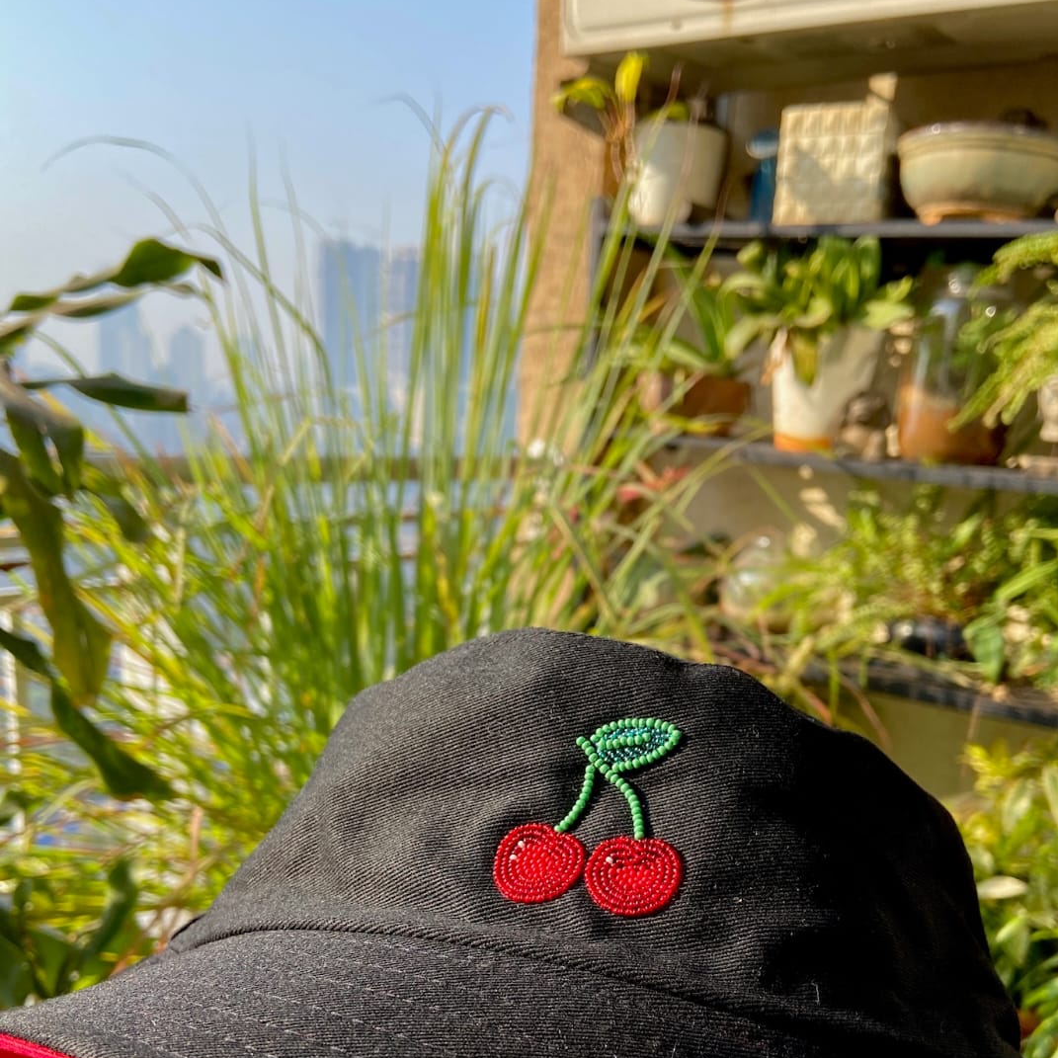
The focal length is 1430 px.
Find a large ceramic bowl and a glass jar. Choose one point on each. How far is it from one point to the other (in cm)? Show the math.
Large ceramic bowl: at (984, 170), depth: about 166.5 cm
Glass jar: at (950, 373), depth: about 178.5 cm
Offset in the image plane: about 20.7 cm
Depth offset = 178.5 - 166.5 = 12.0 cm
Total distance = sqrt(offset in the image plane^2 + depth offset^2) = sqrt(20.7^2 + 12.0^2) = 23.9 cm
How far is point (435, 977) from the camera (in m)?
0.71
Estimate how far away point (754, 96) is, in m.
1.97
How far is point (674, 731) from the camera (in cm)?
75.5
